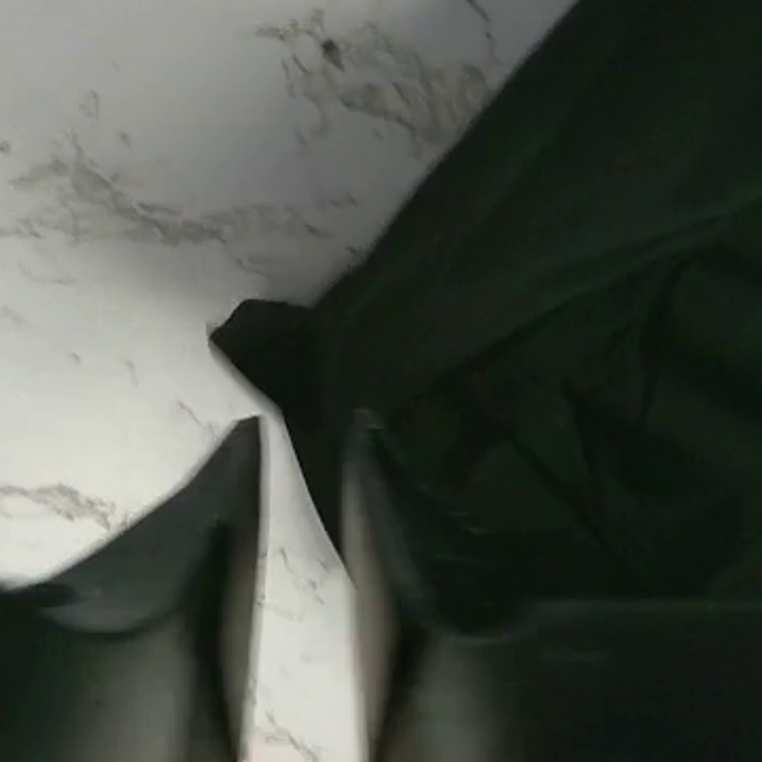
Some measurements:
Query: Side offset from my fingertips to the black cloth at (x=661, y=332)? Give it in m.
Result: It's 0.106 meters right.
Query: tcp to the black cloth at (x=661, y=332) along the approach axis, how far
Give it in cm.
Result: 7.6 centimeters.
